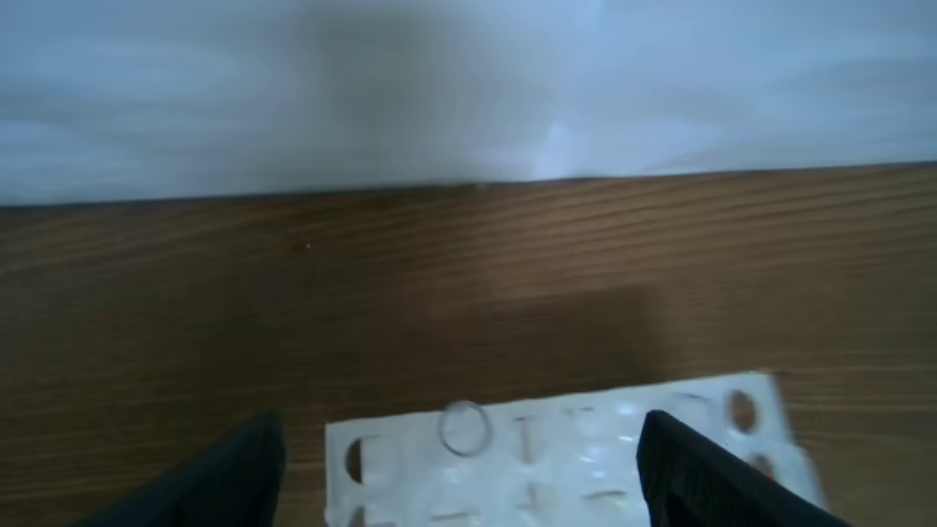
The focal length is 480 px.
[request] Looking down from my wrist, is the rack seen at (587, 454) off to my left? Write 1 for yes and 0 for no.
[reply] 0
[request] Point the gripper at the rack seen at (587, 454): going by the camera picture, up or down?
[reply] down
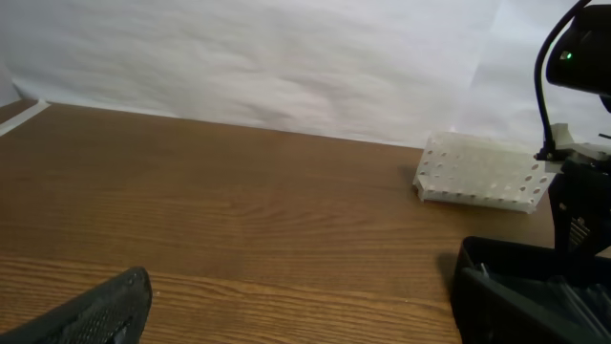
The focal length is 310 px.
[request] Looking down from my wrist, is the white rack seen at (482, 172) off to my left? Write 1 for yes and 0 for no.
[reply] 0
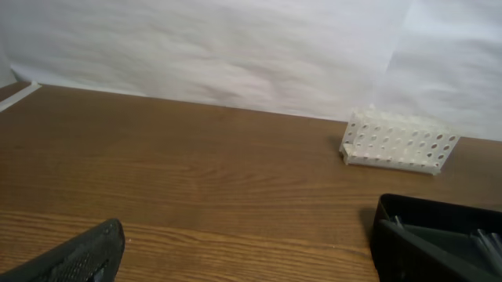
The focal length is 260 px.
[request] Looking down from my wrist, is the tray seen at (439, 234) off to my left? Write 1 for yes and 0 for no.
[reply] 0
